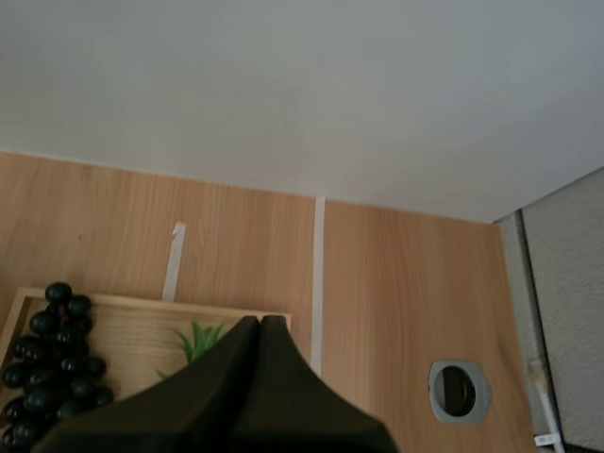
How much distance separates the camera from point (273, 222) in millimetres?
512
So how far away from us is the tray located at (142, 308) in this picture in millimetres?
421
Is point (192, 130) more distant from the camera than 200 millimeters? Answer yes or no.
yes
